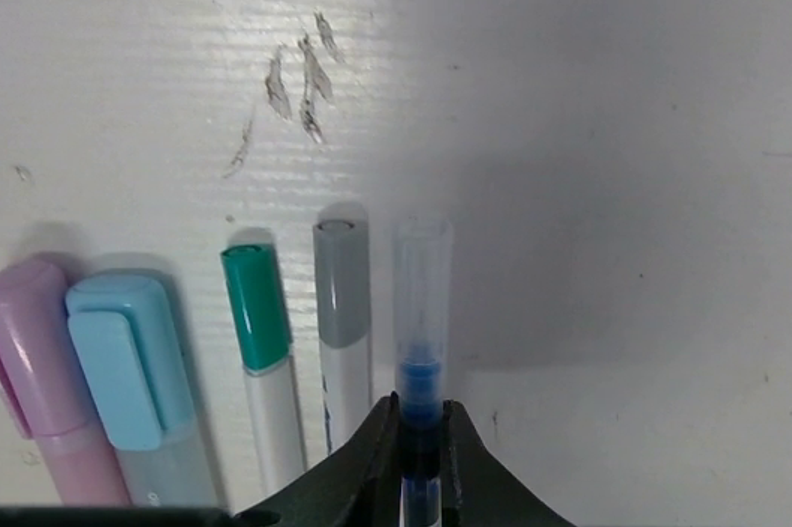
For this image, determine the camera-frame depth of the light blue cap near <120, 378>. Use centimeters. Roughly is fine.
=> 15 cm
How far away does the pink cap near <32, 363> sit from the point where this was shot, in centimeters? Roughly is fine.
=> 14 cm
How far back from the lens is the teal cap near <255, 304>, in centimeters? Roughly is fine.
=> 15 cm
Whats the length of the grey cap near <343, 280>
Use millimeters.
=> 35 mm
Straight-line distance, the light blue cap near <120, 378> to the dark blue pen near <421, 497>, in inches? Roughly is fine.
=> 3 in
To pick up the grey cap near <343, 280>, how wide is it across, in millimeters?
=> 14 mm
